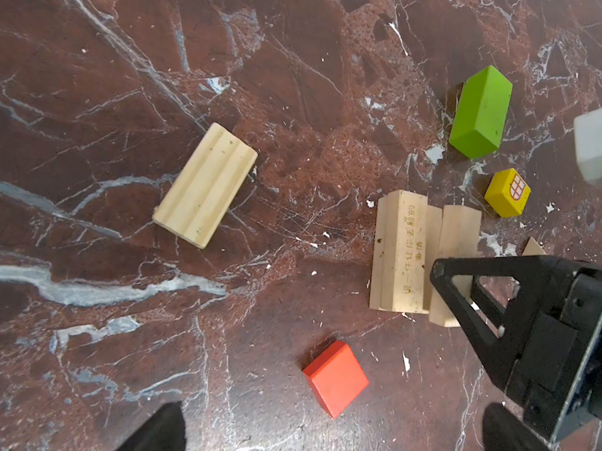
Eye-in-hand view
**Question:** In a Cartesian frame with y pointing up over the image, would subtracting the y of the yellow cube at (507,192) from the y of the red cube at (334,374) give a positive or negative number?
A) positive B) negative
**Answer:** B)

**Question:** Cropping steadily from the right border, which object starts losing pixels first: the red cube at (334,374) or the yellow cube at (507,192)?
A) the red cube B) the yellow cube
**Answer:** B)

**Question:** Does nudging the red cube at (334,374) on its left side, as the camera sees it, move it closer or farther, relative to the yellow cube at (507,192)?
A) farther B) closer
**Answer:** B)

